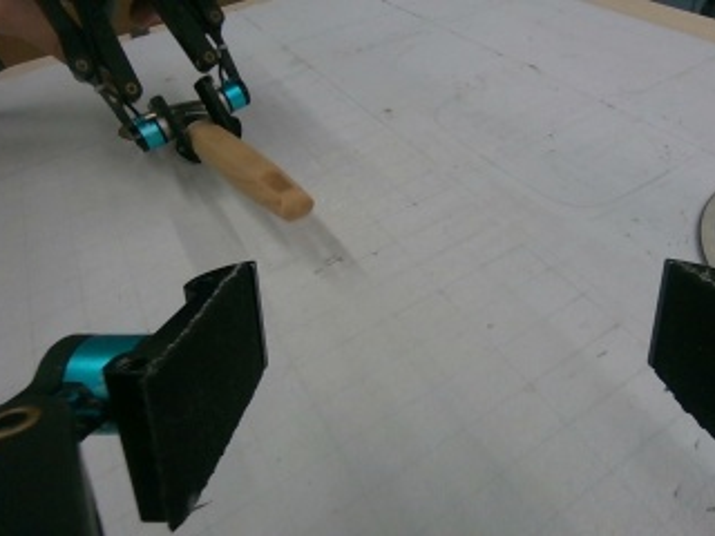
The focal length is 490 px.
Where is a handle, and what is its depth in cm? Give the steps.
Position in the image: (251, 173)
Edges: (237, 185), (260, 155)
Apparent size = √((260 - 237)² + (185 - 155)²) = 38 px
Physical size ≈ 1.8 cm
Distance = focal length · physical size / apparent size = 490 · 1.8 / 38 = 23.2 cm
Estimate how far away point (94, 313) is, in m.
0.228
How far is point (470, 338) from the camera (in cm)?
19.9
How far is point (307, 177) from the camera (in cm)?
28.9
